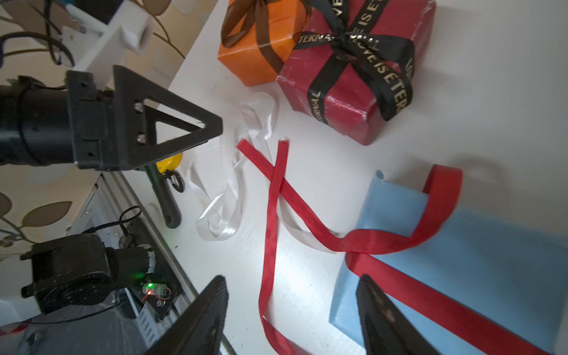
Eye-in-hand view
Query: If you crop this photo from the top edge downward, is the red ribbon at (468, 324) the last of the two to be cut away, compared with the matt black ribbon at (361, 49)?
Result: Yes.
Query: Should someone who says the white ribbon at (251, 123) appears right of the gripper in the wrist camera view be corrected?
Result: Yes.
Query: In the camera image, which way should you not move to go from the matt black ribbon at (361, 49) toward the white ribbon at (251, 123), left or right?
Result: Right.
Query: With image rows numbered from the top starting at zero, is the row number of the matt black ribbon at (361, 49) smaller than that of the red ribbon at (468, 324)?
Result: Yes.
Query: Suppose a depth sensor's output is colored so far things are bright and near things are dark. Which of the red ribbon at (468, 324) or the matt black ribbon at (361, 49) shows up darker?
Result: The red ribbon.
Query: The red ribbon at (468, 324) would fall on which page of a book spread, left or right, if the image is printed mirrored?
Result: Left.
